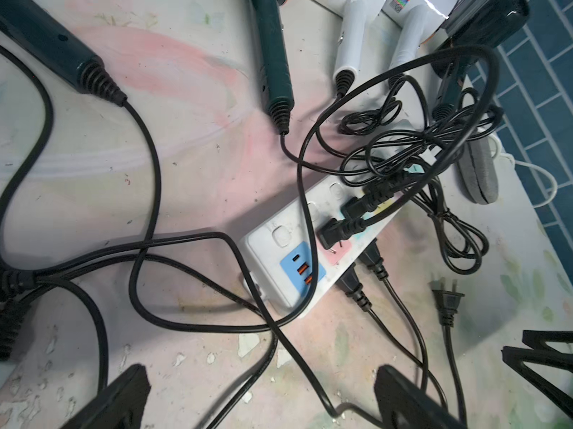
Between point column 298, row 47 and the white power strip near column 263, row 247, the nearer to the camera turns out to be the white power strip near column 263, row 247.
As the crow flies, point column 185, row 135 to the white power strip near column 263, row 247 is 12.8 cm.
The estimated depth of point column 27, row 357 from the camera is 13.0 cm.
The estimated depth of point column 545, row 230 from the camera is 54.1 cm.
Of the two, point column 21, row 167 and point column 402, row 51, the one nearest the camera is point column 21, row 167.
